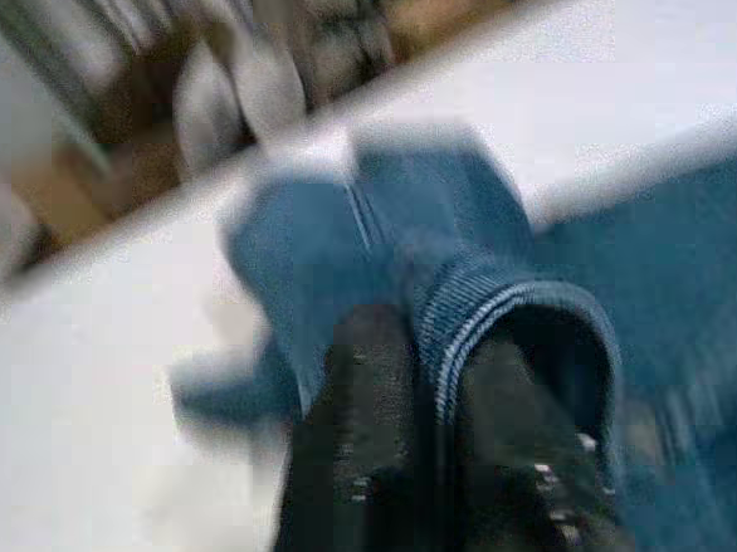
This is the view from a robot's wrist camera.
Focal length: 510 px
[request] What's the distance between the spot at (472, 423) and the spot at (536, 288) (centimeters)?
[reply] 2 cm
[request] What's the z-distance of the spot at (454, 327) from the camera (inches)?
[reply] 3 in
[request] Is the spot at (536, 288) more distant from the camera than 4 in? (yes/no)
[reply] no
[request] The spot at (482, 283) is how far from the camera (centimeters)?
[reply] 8 cm
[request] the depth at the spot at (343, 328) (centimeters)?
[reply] 7 cm
